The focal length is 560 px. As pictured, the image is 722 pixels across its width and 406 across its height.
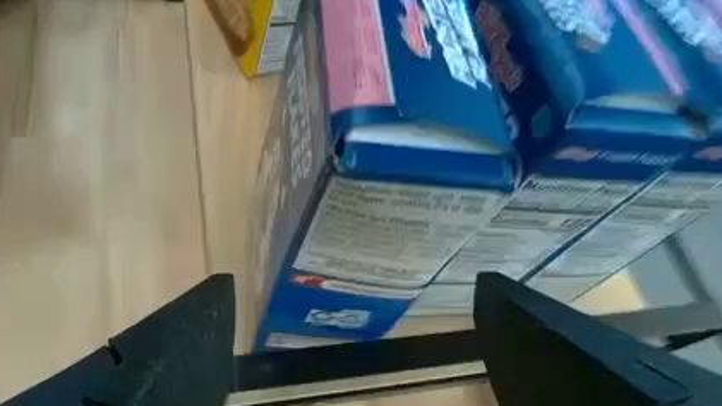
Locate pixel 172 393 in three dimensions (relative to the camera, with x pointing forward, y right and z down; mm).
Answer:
(70, -25, 25)

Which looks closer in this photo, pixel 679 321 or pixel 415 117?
pixel 415 117

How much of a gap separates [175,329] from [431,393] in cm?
32.2

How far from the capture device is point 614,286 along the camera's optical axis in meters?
0.268

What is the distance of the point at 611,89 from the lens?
135 millimetres

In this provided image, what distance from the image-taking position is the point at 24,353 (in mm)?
305

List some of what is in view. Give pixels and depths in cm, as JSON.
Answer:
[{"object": "blue boxes", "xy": [419, 148], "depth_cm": 11.2}]

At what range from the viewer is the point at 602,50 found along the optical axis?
0.144m

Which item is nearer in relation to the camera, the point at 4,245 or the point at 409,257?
the point at 409,257

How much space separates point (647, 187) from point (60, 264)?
1.073ft

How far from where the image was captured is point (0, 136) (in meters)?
0.373

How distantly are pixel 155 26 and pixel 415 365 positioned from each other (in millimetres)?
412

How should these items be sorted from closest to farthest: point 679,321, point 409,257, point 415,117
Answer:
point 415,117
point 409,257
point 679,321

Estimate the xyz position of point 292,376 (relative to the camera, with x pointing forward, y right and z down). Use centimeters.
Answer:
(16.8, -2.1, 5.2)

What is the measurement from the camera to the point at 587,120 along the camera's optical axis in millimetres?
131

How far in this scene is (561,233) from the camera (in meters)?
0.181

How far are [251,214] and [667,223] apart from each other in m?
0.150

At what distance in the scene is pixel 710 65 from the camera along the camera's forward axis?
155mm
